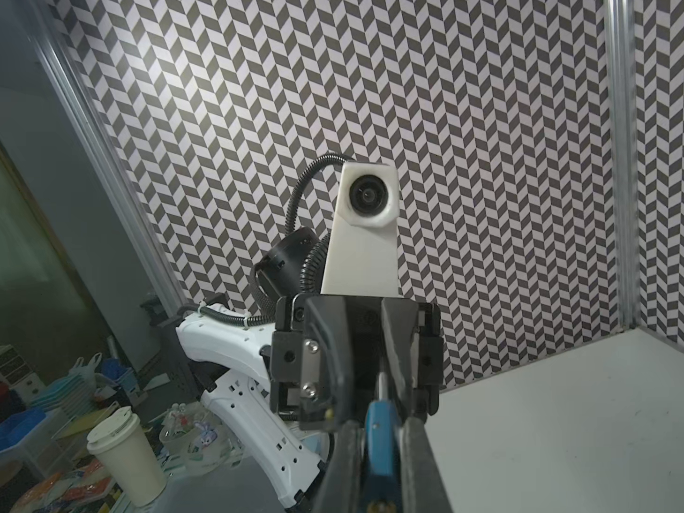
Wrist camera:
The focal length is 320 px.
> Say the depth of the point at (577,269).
68.8 cm or so.
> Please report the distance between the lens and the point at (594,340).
Somewhere near 73.6 cm.
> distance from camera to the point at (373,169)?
17.4 cm.
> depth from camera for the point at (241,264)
Around 69.4 cm.
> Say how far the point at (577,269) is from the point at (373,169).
I get 75.1 cm.
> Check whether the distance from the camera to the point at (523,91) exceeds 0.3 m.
yes
